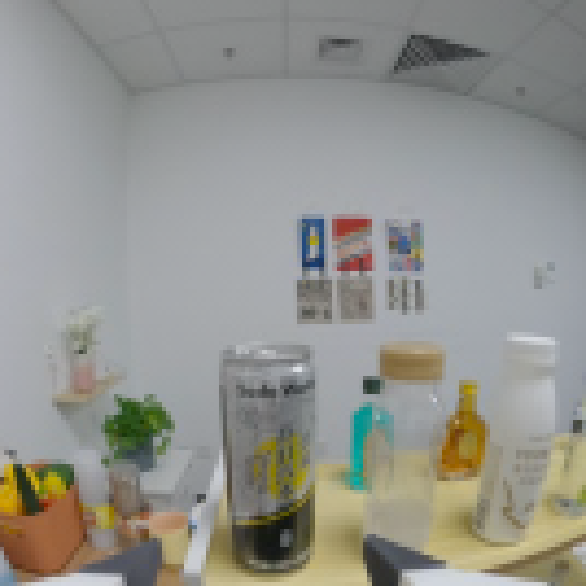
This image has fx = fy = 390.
Q1. Depth check: is the green potted plant located at (137, 430) in front of the tall white container located at (522, 439) from the camera's point of view?
a) Yes
b) No
A1. b) No

Q2. Give an estimate of the distance between the wooden lid located at (413, 360) and the amber bottle located at (465, 435).
a) 0.3 feet
b) 0.2 feet
c) 0.4 feet
d) 0.6 feet
A2. d) 0.6 feet

Q3. the depth at the pale wood counter located at (456, 544)?
a) 0.7 feet
b) 0.1 feet
c) 0.2 feet
d) 0.3 feet
A3. a) 0.7 feet

